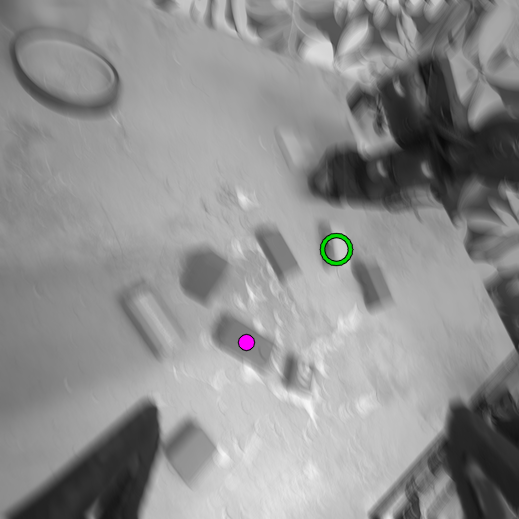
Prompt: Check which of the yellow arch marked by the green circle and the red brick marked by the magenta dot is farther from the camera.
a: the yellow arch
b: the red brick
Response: a

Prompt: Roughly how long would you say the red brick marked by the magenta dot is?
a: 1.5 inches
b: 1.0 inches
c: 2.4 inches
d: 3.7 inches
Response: c

